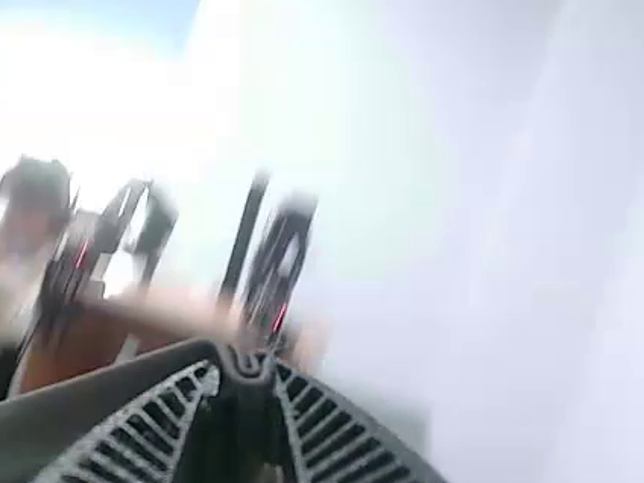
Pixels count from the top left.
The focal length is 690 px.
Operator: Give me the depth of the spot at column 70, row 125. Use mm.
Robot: 2171 mm.
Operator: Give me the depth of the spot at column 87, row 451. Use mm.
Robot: 94 mm.
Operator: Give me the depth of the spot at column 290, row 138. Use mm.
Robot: 1709 mm.
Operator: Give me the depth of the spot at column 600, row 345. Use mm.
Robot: 1227 mm.
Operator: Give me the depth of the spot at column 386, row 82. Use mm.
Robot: 1662 mm.
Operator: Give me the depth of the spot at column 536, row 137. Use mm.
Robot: 1511 mm.
